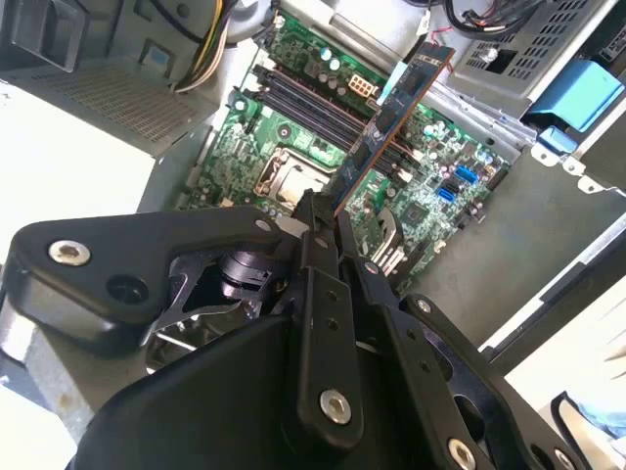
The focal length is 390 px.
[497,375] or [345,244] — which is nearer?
[497,375]

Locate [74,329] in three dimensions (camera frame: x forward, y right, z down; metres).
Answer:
(0.064, -0.039, 0.016)

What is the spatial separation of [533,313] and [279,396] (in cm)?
22.6

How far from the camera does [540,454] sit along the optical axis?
3.14 inches

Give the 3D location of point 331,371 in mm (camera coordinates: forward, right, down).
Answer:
(69, 3, 24)

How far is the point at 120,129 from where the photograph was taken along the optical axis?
21.5 centimetres

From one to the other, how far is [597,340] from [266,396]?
1.865 feet

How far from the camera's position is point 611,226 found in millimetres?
213

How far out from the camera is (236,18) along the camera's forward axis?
1.018 ft

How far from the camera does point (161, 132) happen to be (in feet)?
0.79

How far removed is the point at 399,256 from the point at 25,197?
30.4 cm

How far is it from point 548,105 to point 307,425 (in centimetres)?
20.6

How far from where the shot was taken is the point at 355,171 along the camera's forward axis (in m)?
0.16

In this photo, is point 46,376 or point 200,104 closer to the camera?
point 46,376

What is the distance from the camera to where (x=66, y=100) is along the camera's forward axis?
20.8 cm

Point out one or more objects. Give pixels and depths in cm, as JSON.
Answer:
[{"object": "ram", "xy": [391, 117], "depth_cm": 14.6}, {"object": "motherboard", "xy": [293, 127], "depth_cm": 34.2}]

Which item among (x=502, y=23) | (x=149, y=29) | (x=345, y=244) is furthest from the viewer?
(x=149, y=29)

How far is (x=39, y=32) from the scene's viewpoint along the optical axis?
181mm
